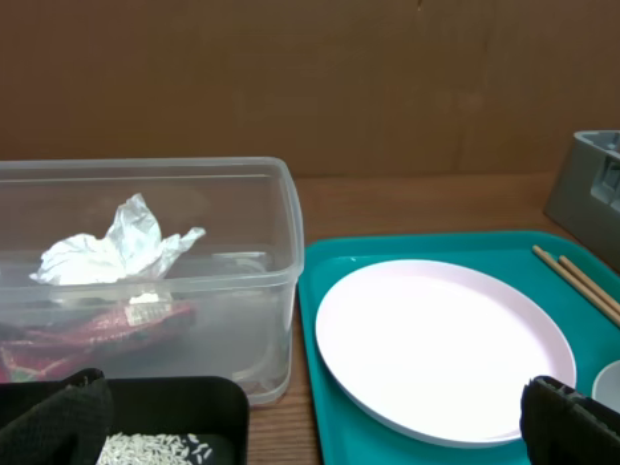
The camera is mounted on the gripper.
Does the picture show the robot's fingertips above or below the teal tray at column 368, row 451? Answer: above
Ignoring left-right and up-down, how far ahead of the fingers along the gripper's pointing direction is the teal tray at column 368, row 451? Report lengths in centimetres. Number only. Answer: 11.0
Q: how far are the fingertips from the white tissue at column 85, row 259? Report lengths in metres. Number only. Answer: 0.306
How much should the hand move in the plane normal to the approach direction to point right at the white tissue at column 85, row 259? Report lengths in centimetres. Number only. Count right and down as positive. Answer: [-18.4, 9.1]
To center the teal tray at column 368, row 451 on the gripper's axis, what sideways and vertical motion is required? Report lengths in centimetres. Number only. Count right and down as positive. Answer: [3.1, 16.0]
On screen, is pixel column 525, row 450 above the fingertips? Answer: no
